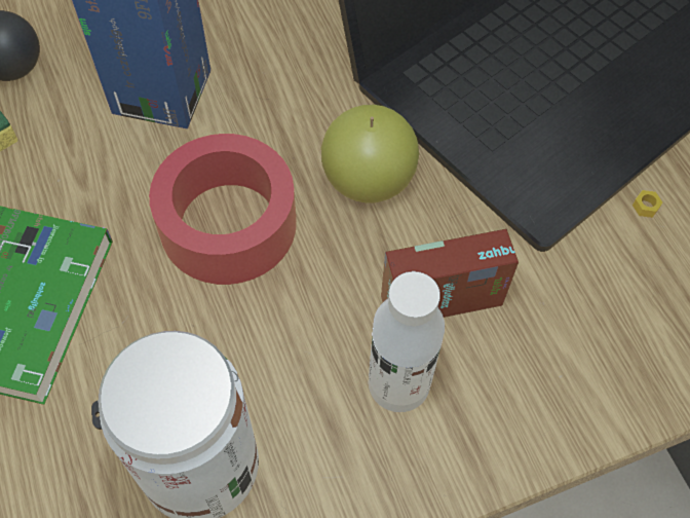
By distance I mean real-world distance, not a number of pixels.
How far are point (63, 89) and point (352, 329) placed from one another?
0.344 m

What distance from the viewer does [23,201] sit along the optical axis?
28.77 inches

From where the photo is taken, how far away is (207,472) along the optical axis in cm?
51.5

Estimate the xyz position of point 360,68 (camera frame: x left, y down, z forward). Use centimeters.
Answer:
(-1.4, -16.5, 77.2)

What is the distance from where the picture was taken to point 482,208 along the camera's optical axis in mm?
732

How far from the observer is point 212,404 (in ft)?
1.623

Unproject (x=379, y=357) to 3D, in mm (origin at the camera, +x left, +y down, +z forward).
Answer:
(-22, 64, 580)

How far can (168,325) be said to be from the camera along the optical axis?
678 millimetres

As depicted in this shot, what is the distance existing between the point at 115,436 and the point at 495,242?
29.6 centimetres

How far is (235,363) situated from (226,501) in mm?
116

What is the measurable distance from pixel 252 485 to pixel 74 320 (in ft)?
0.620

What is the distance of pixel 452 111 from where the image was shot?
76.4 cm

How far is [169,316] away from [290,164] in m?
0.166

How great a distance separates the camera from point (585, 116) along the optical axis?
2.508 ft

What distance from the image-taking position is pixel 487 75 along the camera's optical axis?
785mm

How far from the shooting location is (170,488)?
0.523 metres

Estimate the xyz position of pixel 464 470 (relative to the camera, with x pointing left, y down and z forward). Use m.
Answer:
(-0.084, 0.149, 0.626)
